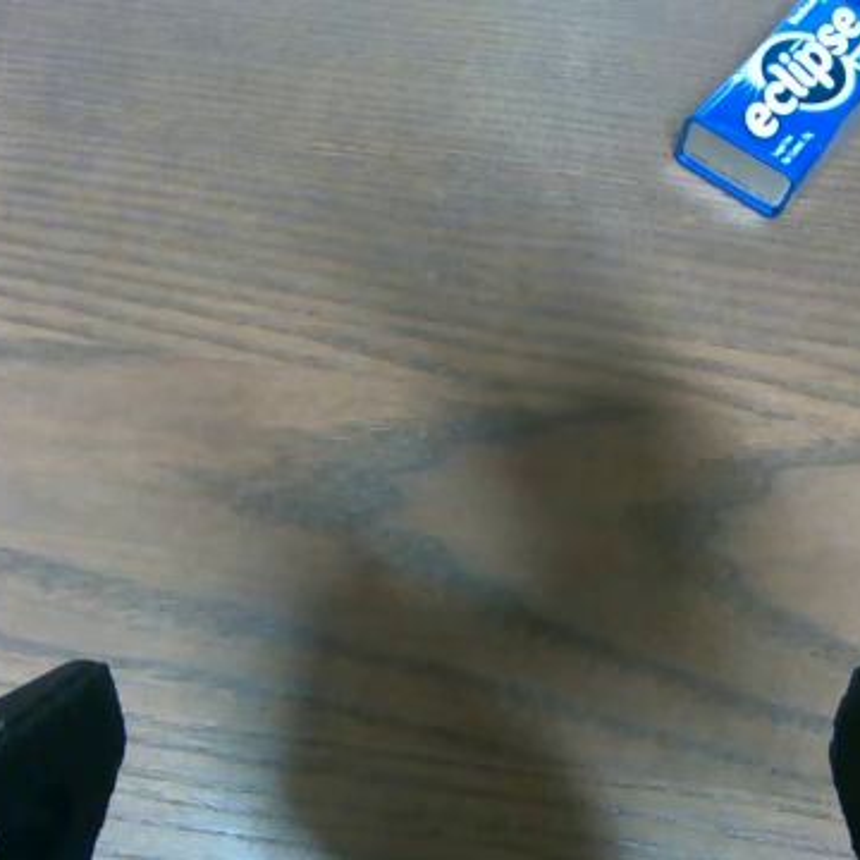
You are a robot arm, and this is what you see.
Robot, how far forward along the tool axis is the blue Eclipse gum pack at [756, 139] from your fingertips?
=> roughly 17 centimetres
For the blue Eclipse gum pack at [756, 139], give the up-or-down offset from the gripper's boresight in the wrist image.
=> up by 5 centimetres
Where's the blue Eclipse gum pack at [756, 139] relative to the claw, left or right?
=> right
